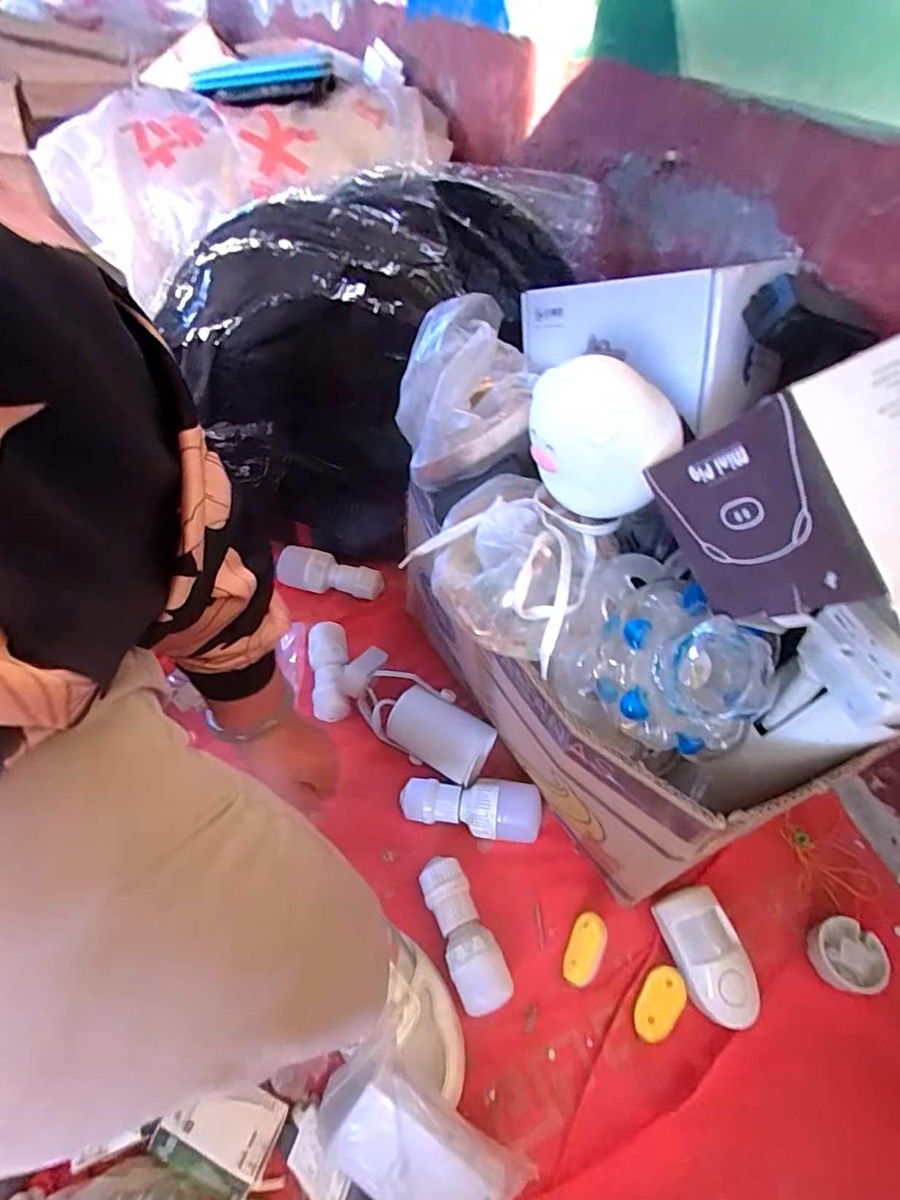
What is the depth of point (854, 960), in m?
0.490
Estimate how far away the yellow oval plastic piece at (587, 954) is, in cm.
51.2
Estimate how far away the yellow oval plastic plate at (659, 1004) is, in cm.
48.1
